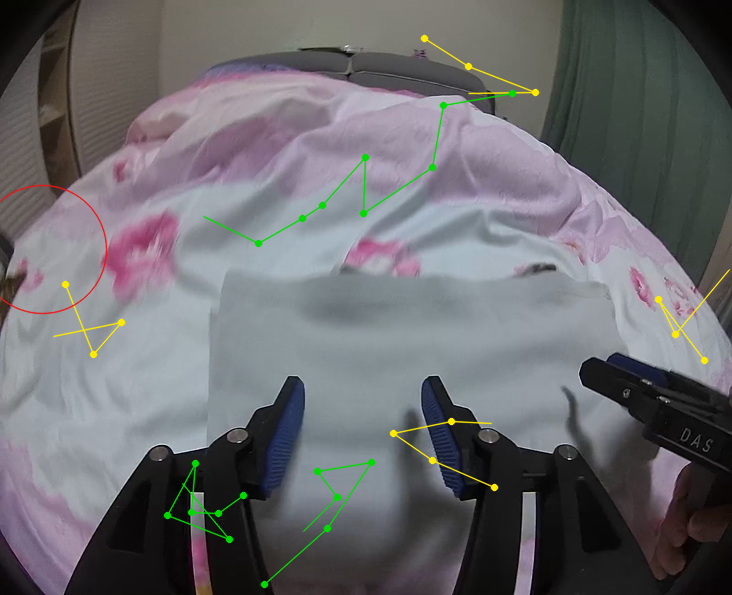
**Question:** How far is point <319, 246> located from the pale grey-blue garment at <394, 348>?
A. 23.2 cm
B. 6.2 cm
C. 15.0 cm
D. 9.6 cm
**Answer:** D

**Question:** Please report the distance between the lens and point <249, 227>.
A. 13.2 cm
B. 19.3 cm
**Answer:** B

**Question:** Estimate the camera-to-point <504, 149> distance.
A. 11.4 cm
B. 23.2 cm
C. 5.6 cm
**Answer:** B

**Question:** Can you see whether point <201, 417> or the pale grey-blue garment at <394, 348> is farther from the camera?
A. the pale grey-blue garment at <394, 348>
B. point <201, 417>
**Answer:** A

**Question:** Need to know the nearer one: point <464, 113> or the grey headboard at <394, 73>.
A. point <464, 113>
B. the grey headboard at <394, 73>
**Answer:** A

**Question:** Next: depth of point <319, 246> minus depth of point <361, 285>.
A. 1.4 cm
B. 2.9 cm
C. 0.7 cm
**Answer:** B

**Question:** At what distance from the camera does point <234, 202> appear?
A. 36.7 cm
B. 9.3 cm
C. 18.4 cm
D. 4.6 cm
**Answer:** C

